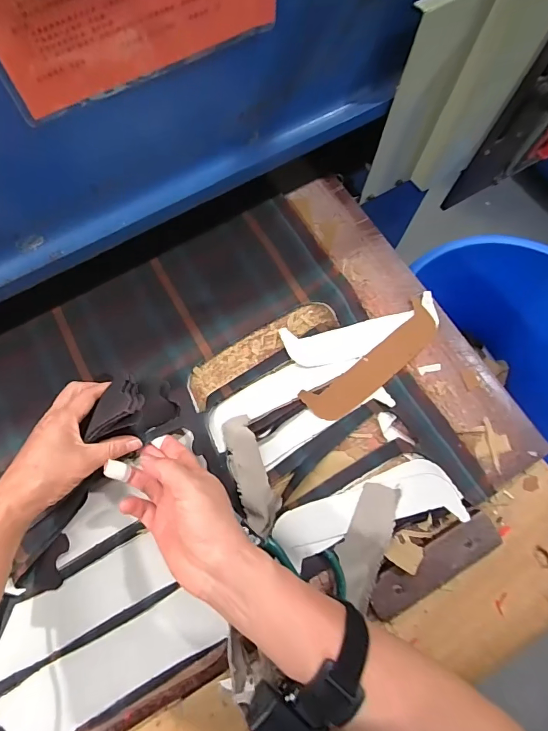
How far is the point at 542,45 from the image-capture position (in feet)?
1.544

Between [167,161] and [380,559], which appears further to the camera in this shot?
[380,559]

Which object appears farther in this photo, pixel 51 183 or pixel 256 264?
pixel 256 264

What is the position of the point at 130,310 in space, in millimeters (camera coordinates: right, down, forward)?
(-177, -68, 485)

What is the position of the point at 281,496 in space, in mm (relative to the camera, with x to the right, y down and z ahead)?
(5, 136, 437)

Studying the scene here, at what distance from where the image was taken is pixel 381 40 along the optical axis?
40.2 centimetres

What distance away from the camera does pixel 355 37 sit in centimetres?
39.1

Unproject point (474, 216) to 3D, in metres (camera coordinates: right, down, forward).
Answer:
(0.810, -0.616, 1.743)

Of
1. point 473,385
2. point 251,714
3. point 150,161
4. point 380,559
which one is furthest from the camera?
point 473,385

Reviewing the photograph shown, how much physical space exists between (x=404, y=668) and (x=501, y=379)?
1.167 meters

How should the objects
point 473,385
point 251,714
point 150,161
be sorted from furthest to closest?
1. point 473,385
2. point 150,161
3. point 251,714

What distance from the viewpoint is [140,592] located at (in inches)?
16.26

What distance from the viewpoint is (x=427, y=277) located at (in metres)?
1.367

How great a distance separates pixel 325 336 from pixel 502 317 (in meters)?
0.990

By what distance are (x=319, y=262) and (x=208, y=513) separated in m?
0.327

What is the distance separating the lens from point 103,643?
1.293 feet

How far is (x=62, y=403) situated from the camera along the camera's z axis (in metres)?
0.403

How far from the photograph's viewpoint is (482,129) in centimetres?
58.2

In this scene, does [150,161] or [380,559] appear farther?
[380,559]

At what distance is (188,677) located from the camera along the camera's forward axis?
40.1 centimetres

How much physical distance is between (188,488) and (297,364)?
0.666 feet

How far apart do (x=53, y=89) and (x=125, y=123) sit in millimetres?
64

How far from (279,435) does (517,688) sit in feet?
5.034
